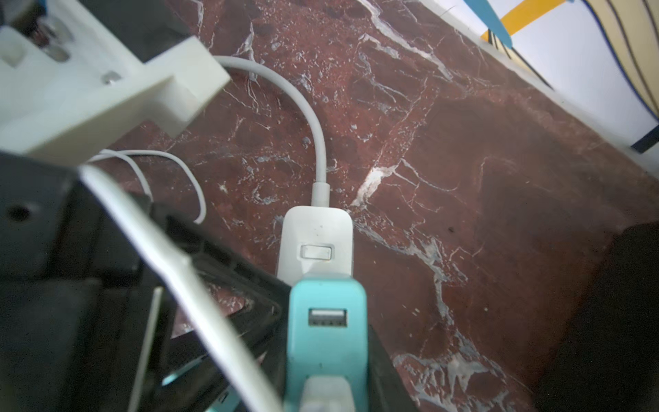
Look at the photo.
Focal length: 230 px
Q1. Identify whichever of the spot at (481, 18) and the spot at (82, 131) lies farther from the camera.
A) the spot at (481, 18)
B) the spot at (82, 131)
A1. A

Q2. Identify whichever of the spot at (166, 32) and the spot at (405, 255) lies farther from the camera.
A) the spot at (405, 255)
B) the spot at (166, 32)
A2. A

Q3. Identify whichever of the spot at (550, 50) and the spot at (233, 139) lies farther from the camera.
A) the spot at (550, 50)
B) the spot at (233, 139)
A3. A

Q4. Distance from the spot at (166, 32) to the spot at (498, 186)?
A) 21.5 cm
B) 38.8 cm
A4. A

Q5. Estimate how far from the lens the spot at (498, 186) is.
A) 71.3 cm
B) 35.1 cm
C) 17.3 cm
D) 144.8 cm
A5. C

Q6. From the spot at (405, 255), how far is the spot at (481, 18)?
A) 23.1 cm
B) 37.7 cm
A6. A

